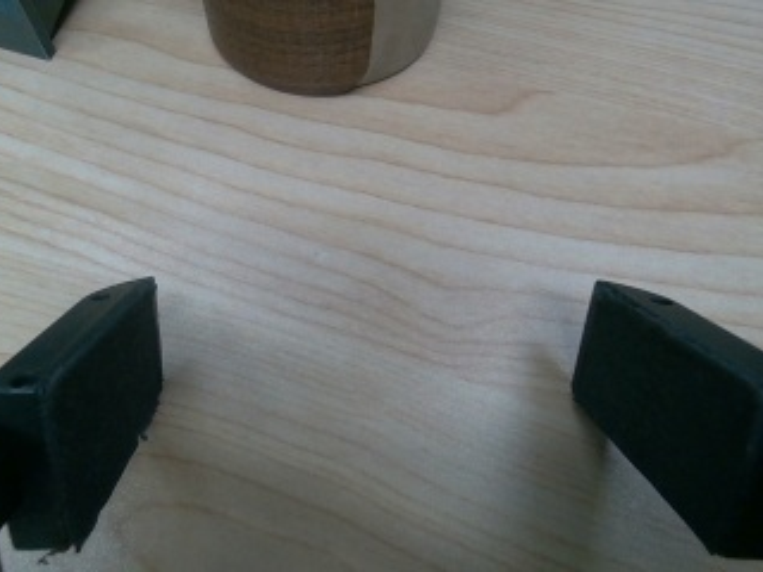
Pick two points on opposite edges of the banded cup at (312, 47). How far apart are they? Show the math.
Actual span ≈ 5.6 cm
Opposite edges: (218, 47), (425, 47)
Apparent span = 425 - 218 = 207 px
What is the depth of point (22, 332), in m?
0.108
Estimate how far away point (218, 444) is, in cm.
9.7
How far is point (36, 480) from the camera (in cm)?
6.0
